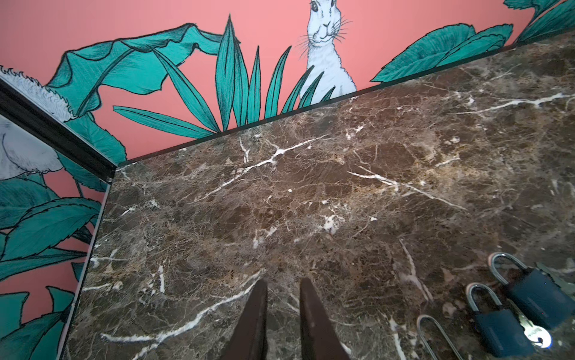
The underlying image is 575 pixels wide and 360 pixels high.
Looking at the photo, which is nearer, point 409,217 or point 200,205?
point 409,217

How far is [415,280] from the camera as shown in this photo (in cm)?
25.4

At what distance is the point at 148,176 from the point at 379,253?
1.456 feet

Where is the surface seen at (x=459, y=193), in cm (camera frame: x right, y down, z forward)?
(26.8, 2.8, 30.3)

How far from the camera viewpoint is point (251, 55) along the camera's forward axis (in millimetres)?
378

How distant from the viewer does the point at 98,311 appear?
11.57 inches

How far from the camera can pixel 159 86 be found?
379 millimetres

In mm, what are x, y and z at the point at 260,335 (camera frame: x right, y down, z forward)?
(-7, 52, 69)

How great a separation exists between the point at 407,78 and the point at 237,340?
1.862 feet

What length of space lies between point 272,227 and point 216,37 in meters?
0.312

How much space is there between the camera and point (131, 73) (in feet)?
1.158

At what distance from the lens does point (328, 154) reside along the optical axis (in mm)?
378

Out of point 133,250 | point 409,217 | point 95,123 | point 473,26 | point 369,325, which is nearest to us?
point 369,325

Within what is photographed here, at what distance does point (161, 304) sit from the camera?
285 mm

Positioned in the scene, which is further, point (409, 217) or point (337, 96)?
point (337, 96)

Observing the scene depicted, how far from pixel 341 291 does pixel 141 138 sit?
485mm

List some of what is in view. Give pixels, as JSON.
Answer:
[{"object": "silver key", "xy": [537, 337]}]

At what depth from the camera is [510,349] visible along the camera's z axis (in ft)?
0.659
